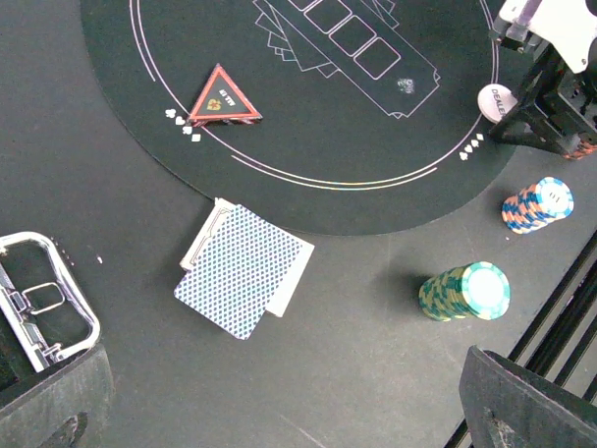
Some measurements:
### Lateral offset, tool tip to the red triangle marker @ (222, 103) (cm)? Digits only. Count right as positive.
-6.1

### In the gripper's own coordinates, how far up or down is the red triangle marker @ (222, 103) from its approach axis (cm)? Digits only. Use signs: + is down.
-3.1

### Compute the distance along the gripper's forward axis from the finger tips to the red triangle marker @ (222, 103). (in cm) Digits only.
29.5

